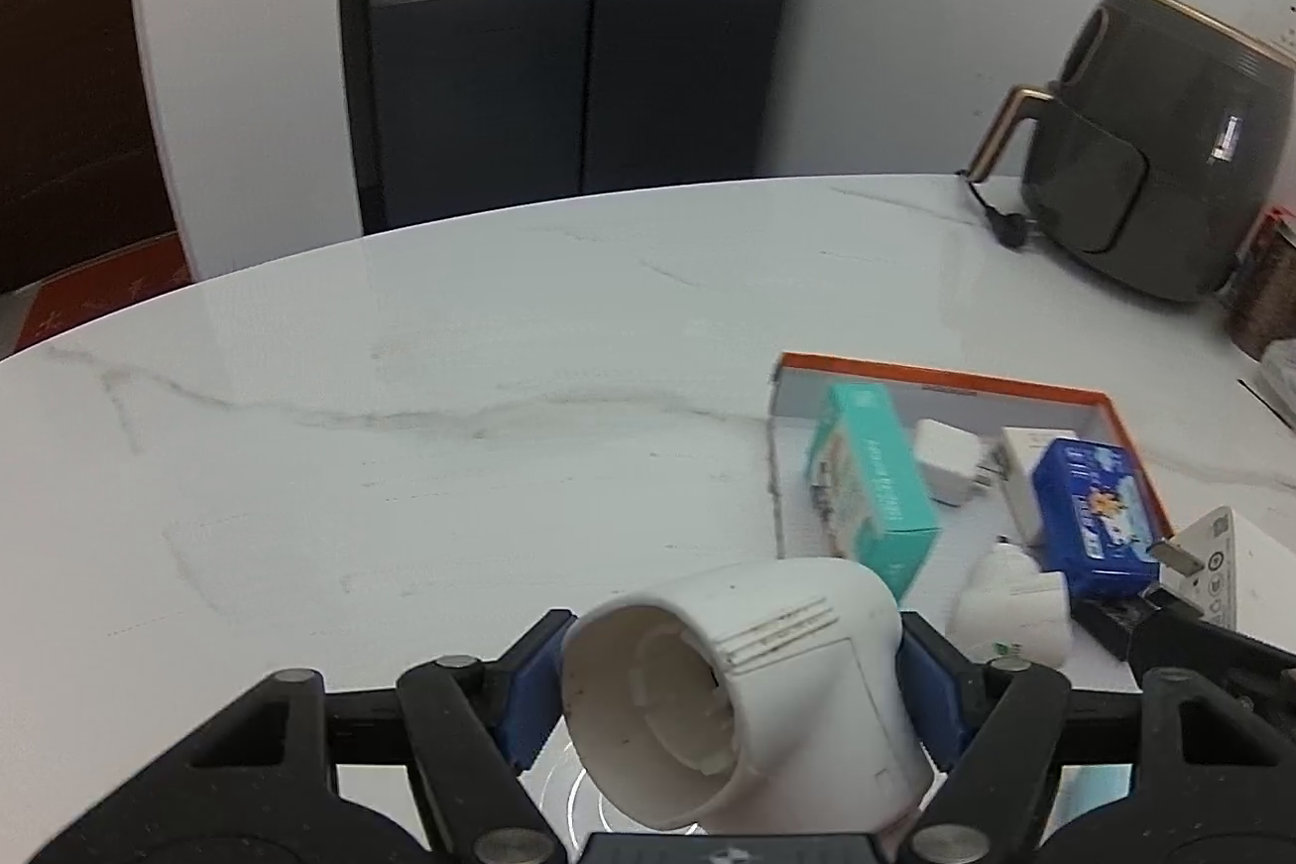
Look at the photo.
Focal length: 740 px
Always grabbing the rightmost remaining item in view, which of the white plastic elbow fitting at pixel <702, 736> or the dark grey air fryer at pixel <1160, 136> gets picked second? Answer: the white plastic elbow fitting
Would an on-camera flash light the dark grey air fryer less strongly than the white plastic elbow fitting? Answer: yes
Cropping away the lower part of the picture bit by bit, which of the white plastic elbow fitting or the dark grey air fryer is the last to remain? Answer: the dark grey air fryer
Shove the dark grey air fryer away from the white plastic elbow fitting: does it go left or right in this picture? Answer: right
If someone denied that the dark grey air fryer is farther from the camera than the white plastic elbow fitting, would they be right or wrong? Answer: wrong
Suppose a life-size photo of the teal rectangular carton at pixel <863, 476> is scaled to the real-world size of the dark grey air fryer. Does it get enlarged? Answer: yes
